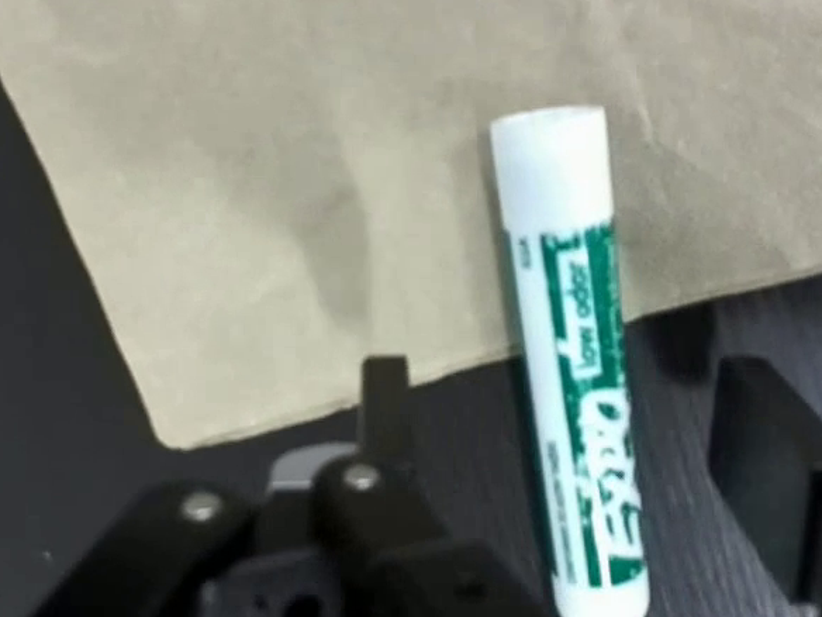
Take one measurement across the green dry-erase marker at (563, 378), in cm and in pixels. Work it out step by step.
Physical span ≈ 1.6 cm
Endpoints: (526, 382), (627, 373)
Span in the image = √((627 - 526)² + (382 - 373)²) = 101 px
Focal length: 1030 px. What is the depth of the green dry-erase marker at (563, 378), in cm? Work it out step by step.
Distance from the camera = focal length × physical span / span in the image = 1030 × 1.6 / 101 = 16.3 cm
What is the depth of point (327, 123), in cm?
17.9
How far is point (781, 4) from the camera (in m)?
0.157
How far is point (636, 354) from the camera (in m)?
0.180
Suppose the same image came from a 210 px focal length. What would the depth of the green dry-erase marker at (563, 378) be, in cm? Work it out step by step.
Distance from the camera = focal length × physical span / span in the image = 210 × 1.6 / 101 = 3.3 cm
